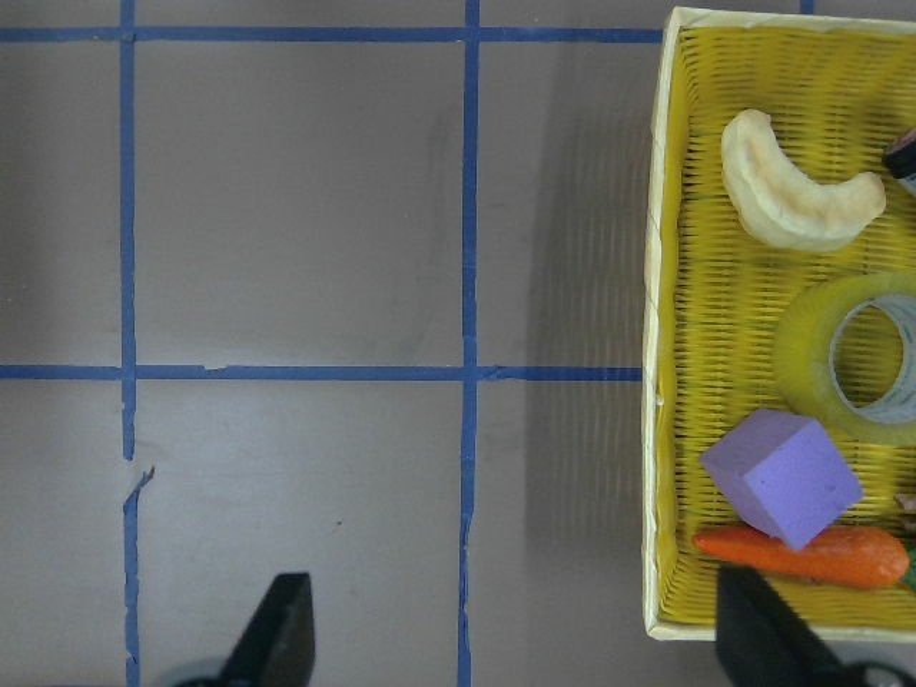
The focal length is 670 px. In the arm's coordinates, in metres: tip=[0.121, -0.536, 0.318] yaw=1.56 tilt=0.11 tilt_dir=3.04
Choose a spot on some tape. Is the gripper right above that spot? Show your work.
Tape: at (809, 332)
Where the gripper would land: (478, 430)
Error right in the image ≈ 0.213 m
Error up in the image ≈ 0.063 m
Image right, in the arm's axes = (cos(yaw), sin(yaw)) = (cos(1.56), sin(1.56)) = (0.011, 1.000)
Image up, in the arm's axes = (-sin(yaw), cos(yaw)) = (-1.000, 0.011)
Move = error right · image right + error up · image up = 0.213 · (0.011, 1.000) + 0.063 · (-1.000, 0.011) = (-0.061, 0.214) m
Goal = tip + move = (0.121, -0.536) + (-0.061, 0.214) = (0.060, -0.322) m
Distance to move = √((-0.061)² + 0.214²) = 0.223 m
Lined up (within 0.02 m)? 0.223 ≥ 0.02, so no
